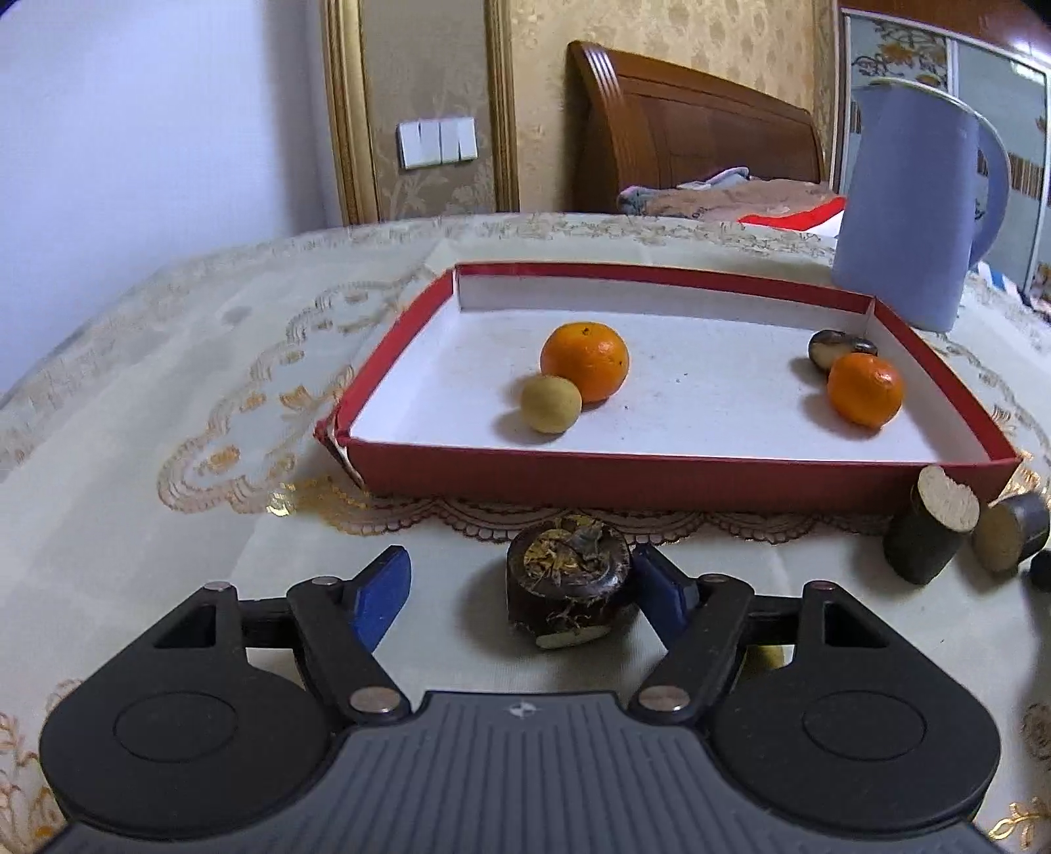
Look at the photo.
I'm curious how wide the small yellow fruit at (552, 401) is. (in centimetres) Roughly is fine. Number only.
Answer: 3
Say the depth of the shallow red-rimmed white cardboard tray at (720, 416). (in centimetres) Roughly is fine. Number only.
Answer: 23
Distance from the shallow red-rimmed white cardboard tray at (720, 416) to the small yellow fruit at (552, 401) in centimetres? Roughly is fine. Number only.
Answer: 9
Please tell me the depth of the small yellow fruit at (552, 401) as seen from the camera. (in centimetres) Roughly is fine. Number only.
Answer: 21
